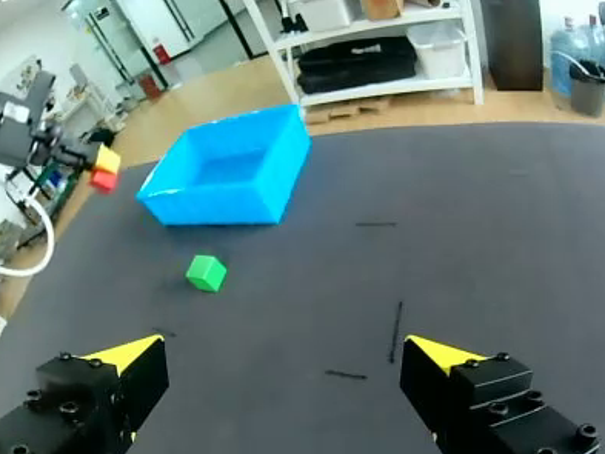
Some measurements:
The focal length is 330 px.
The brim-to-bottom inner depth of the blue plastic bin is 7.2 centimetres.
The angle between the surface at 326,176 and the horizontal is 0°.
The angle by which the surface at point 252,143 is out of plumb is 6°.
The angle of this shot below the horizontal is 44°.
